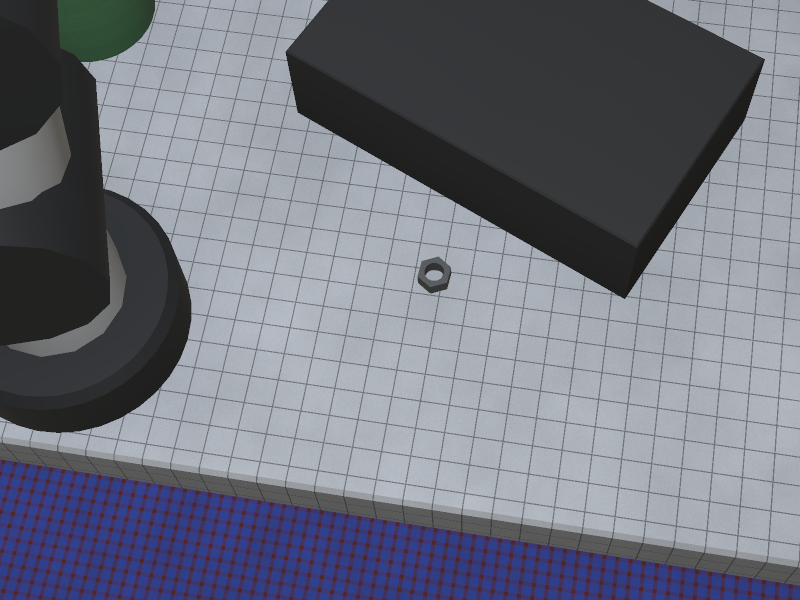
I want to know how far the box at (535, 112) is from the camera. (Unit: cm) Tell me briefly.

I'd say 57.6 cm.

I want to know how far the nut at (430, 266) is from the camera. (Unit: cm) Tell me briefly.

I'd say 60.0 cm.

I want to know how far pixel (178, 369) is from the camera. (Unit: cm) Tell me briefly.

I'd say 58.9 cm.

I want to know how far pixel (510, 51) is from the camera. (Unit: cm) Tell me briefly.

I'd say 58.9 cm.

